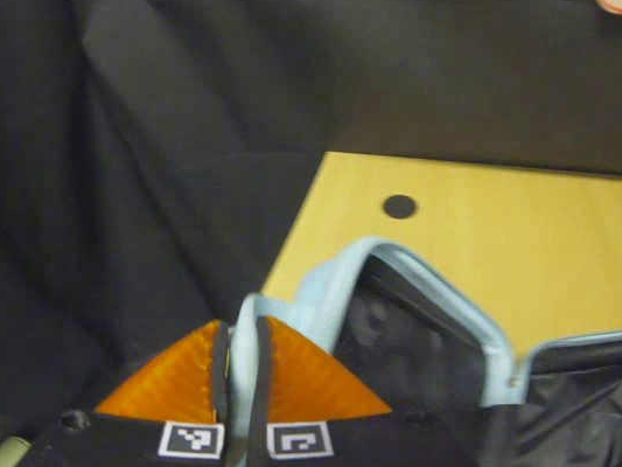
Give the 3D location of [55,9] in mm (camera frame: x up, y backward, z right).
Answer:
(370, -365, -380)

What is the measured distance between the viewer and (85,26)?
0.43 m

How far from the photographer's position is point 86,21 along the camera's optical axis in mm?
423

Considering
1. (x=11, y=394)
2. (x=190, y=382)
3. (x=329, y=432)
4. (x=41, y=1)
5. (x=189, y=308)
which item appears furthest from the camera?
(x=189, y=308)

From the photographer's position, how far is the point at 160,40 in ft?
1.54

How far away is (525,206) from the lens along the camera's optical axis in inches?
19.71

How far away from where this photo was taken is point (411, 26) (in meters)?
0.41

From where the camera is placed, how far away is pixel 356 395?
102 millimetres

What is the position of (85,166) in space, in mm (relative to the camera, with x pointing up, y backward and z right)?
(118, -541, -381)

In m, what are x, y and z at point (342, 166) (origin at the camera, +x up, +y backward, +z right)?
(0.122, -0.600, 0.053)

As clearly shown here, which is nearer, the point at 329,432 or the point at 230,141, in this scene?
the point at 329,432

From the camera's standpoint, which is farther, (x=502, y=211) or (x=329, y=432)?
(x=502, y=211)

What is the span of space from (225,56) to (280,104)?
0.402 feet

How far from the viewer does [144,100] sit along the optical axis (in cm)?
55.1

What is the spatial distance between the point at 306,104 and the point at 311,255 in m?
0.27

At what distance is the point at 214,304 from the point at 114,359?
0.963 ft

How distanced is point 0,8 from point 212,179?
20.45 inches

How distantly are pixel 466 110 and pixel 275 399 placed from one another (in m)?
0.54

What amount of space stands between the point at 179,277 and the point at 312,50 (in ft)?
1.88

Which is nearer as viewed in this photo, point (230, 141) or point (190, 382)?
point (190, 382)

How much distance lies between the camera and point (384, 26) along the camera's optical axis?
0.42 m

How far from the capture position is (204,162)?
0.66m

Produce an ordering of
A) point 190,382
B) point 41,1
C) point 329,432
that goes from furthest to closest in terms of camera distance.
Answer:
point 41,1, point 190,382, point 329,432
